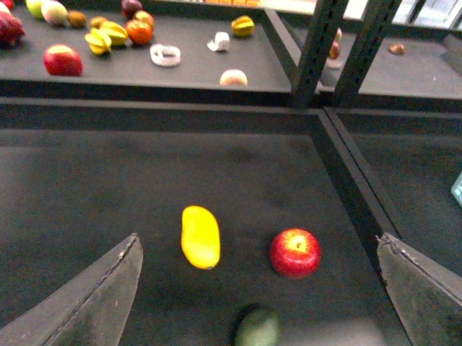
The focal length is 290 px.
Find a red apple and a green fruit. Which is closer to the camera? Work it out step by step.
Red apple: pixel (295, 252), depth ≈ 44.5 cm
Green fruit: pixel (258, 328), depth ≈ 37.9 cm
Compare the depths: 37.9 < 44.5
Closer to the camera: green fruit
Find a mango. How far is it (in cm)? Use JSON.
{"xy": [201, 236], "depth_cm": 45.7}
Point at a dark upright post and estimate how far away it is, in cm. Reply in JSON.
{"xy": [314, 51], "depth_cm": 63.6}
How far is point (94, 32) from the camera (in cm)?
92.4
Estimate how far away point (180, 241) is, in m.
0.50
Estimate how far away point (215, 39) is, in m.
1.04
